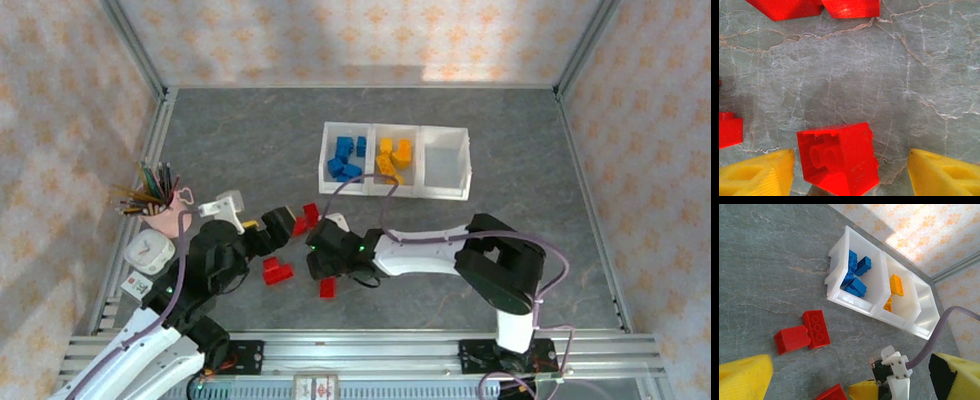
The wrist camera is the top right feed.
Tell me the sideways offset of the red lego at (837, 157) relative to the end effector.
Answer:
0.7 cm to the left.
